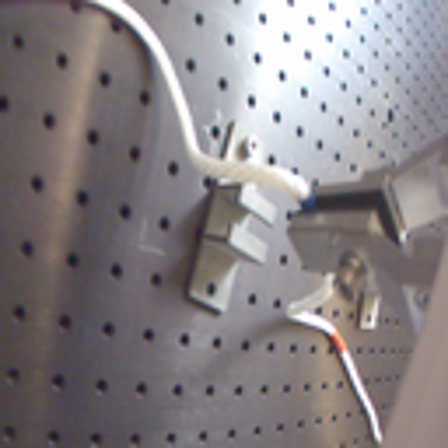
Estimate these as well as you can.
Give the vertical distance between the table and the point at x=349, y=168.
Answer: Approximately 0.0 in.
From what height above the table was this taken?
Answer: Approximately 7.4 in.
